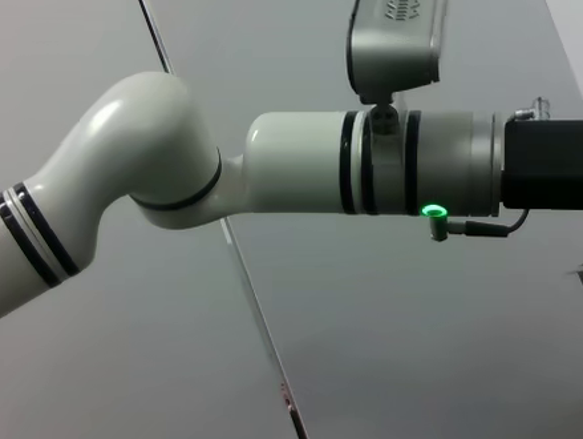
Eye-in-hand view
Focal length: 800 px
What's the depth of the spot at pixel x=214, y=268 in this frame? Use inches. roughly 26.7in
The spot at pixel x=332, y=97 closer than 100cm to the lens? yes
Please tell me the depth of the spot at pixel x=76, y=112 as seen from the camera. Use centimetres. roughly 68.2cm
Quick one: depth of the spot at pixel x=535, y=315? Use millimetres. roughly 719mm
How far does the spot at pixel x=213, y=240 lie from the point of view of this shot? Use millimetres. roughly 680mm
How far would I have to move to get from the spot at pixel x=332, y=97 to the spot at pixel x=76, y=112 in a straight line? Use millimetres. roughly 217mm
